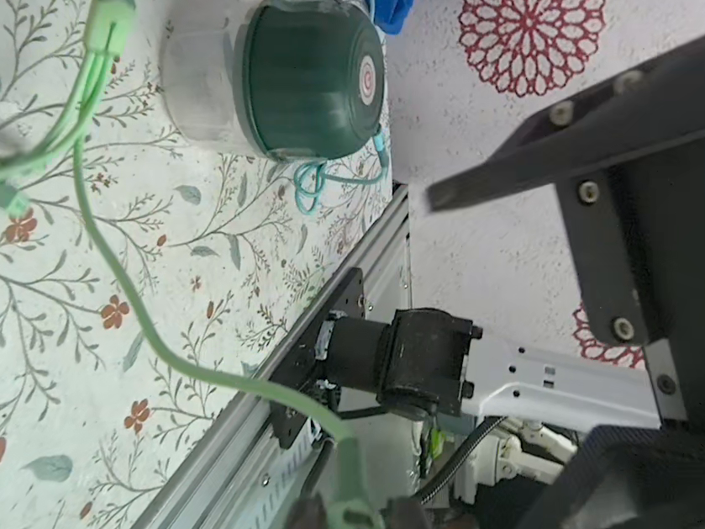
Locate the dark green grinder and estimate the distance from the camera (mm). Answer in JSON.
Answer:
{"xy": [308, 78], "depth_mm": 277}

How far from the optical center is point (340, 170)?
530mm

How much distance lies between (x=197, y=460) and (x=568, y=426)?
28.9 cm

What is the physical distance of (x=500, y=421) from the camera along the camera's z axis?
48.4 centimetres

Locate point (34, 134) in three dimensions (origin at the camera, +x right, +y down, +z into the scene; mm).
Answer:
(-135, -53, 241)

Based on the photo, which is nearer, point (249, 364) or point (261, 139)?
point (261, 139)

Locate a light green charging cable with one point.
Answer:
(117, 267)

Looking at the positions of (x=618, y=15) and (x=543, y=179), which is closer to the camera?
(x=543, y=179)

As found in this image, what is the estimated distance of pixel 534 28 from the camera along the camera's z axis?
0.66 metres

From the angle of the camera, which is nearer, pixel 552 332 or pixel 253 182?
pixel 253 182

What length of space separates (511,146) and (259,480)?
0.38 m

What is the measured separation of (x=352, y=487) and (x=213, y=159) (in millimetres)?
291

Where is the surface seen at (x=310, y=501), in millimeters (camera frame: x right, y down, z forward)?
(-6, 34, 91)

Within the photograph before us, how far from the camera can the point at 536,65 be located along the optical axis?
0.67 meters

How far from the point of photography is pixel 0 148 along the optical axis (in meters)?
0.23

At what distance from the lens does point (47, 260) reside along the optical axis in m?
0.26

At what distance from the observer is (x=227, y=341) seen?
15.52 inches

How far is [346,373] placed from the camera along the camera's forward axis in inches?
19.82

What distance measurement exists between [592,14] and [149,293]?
1.889 feet
